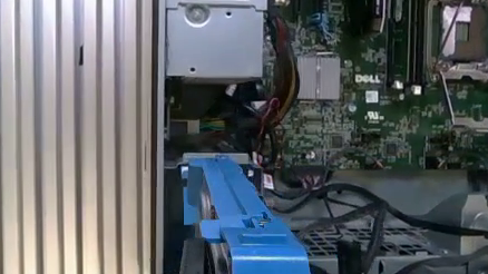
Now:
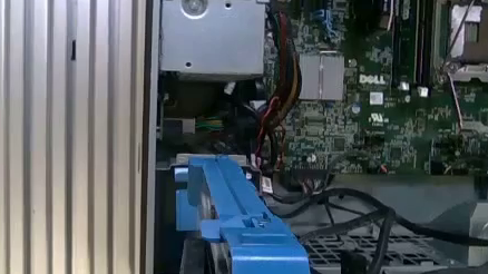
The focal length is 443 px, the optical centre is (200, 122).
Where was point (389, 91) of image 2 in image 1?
[384, 90]
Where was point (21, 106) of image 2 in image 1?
[32, 110]
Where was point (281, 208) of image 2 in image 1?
[281, 204]
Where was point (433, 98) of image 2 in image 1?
[427, 96]
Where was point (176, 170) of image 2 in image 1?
[182, 169]
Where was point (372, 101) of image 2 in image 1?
[368, 100]
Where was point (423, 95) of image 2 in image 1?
[417, 93]
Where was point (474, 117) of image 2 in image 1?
[466, 113]
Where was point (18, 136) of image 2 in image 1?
[29, 138]
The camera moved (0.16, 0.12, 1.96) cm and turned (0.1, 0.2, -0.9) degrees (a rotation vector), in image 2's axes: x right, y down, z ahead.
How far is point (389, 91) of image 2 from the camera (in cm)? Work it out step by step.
Same point in image 1: (384, 90)
Lens distortion: small
Without the rotation = (384, 90) rotated by (-0.1, -0.2, 0.9) degrees = (383, 94)
Shift in x = 383 - 389 = -6 px, too small to triangulate
Estimated depth ~ 43.2 cm
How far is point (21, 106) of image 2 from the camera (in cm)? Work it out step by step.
Same point in image 1: (32, 110)
Lens distortion: small
Without the rotation = (32, 110) rotated by (-0.1, -0.2, 0.9) degrees = (30, 108)
Shift in x = 30 - 21 = 9 px, too small to triangulate
Estimated depth ~ 42.8 cm
